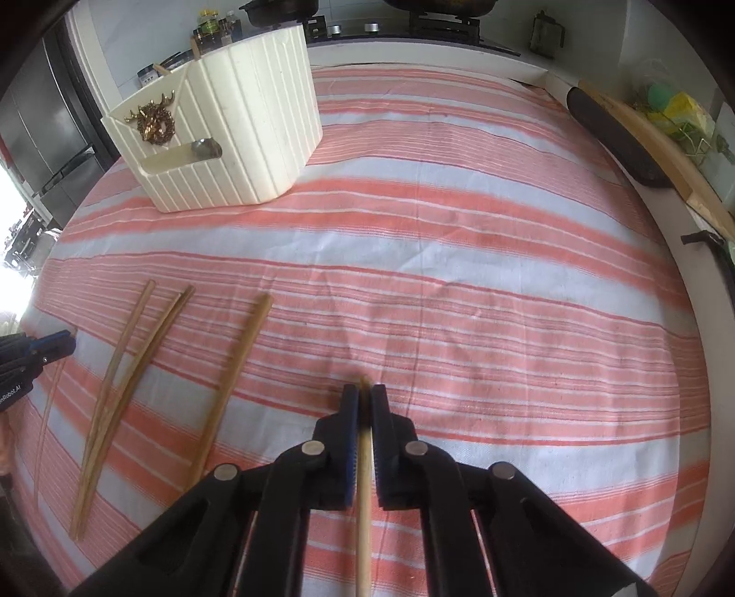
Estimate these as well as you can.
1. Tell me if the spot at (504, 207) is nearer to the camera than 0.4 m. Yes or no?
Yes.
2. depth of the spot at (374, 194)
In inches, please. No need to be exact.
7 in.
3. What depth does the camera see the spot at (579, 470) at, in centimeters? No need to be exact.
10 cm.
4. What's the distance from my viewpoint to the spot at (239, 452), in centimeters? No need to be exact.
12 cm.
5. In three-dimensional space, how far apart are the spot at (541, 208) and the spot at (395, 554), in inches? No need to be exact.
9 in.
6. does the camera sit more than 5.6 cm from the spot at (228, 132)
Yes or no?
Yes.
